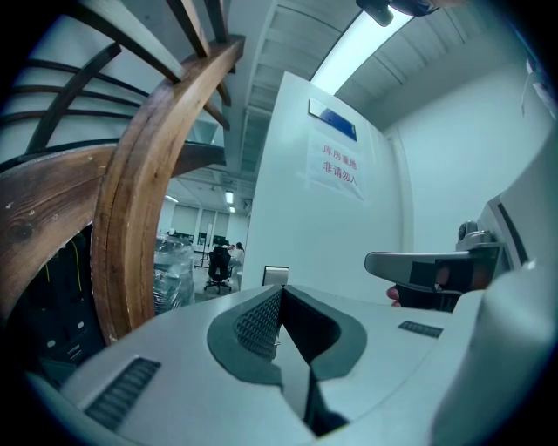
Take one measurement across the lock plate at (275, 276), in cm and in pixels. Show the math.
Actual span: about 6.7 cm
Edge pixels: (263, 275), (288, 275)
Apparent span = 288 - 263 = 25 px
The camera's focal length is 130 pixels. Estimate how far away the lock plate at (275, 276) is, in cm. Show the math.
Depth = focal length * actual span / apparent span = 130 * 6.7 / 25 = 34.8 cm
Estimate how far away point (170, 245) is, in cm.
72.4
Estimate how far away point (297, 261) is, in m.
0.364
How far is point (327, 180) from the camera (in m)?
0.424
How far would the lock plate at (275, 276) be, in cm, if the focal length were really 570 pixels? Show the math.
Depth = focal length * actual span / apparent span = 570 * 6.7 / 25 = 152.8 cm
